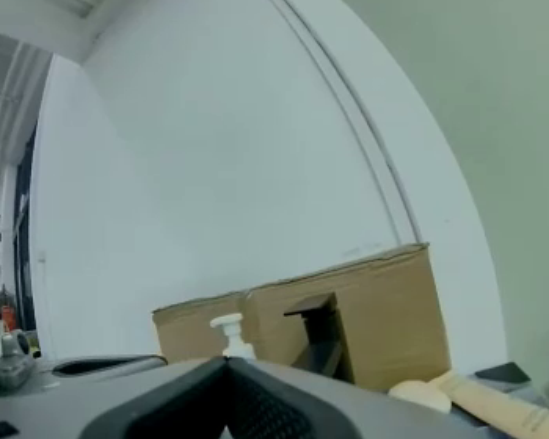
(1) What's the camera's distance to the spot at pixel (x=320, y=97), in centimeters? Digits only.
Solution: 44.9
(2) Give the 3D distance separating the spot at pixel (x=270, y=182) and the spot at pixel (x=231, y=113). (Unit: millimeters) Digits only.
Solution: 211
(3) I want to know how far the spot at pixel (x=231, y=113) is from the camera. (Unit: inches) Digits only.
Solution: 21.2
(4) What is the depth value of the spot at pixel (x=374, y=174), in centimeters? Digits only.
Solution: 38.7
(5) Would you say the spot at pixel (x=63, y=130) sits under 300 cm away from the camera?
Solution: Yes
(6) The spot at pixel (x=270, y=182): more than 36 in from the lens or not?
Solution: No
